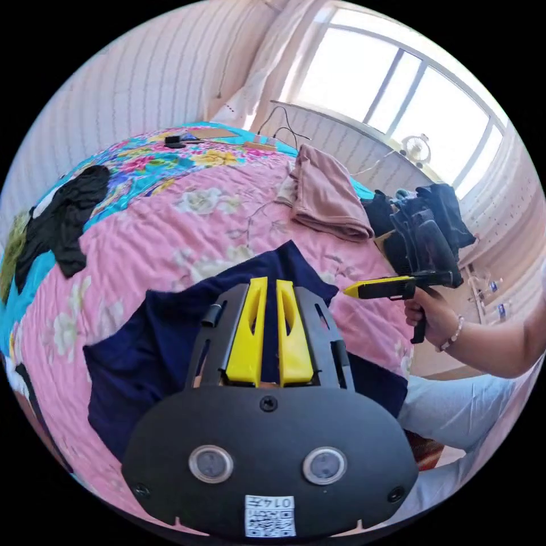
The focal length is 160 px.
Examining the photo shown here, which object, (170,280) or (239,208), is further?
(239,208)

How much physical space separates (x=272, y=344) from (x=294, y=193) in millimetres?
485

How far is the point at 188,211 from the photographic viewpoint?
0.383 m

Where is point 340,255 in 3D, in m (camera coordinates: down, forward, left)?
(-0.069, 0.449, -0.194)

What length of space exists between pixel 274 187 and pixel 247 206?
0.585 ft

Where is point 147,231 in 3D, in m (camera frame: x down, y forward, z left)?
(-0.118, 0.317, 0.325)

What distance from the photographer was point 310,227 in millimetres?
490

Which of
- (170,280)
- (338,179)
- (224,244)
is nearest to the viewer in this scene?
(170,280)

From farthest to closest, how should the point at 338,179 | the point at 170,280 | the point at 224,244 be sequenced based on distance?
the point at 338,179, the point at 224,244, the point at 170,280

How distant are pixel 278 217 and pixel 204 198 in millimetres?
237

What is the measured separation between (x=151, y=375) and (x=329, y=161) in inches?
33.43

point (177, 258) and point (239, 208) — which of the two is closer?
point (177, 258)

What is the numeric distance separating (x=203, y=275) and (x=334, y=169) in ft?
2.050

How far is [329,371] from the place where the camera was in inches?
2.42

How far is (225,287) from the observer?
295 mm

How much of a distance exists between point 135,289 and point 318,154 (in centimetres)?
75.2

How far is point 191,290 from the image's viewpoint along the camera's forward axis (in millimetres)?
268

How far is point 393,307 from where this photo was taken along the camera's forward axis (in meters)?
0.405

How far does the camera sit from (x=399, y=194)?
1.830 ft

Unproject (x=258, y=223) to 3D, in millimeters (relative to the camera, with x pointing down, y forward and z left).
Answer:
(-154, 429, 48)

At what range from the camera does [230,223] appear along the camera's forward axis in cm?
40.3

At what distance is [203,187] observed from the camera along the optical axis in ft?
1.497
